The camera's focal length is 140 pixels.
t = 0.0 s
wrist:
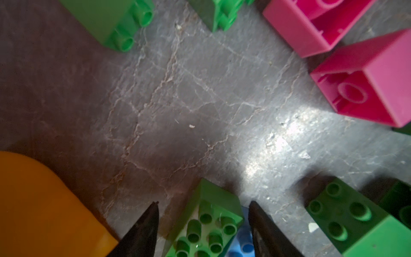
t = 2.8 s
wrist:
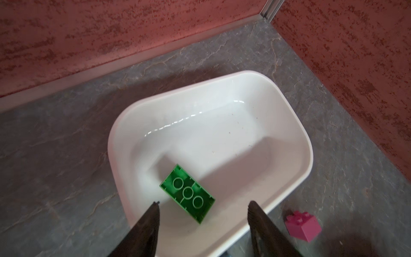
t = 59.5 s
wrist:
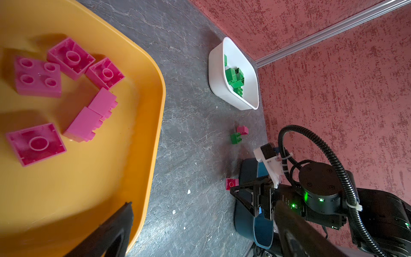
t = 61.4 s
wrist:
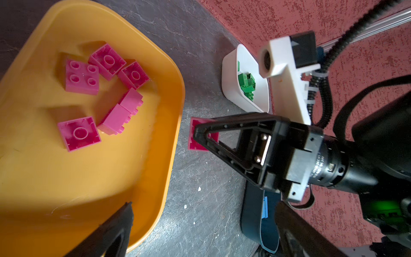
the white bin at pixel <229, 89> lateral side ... Right.
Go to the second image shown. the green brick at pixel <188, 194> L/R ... Left.
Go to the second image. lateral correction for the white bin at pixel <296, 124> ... 143 millimetres right.
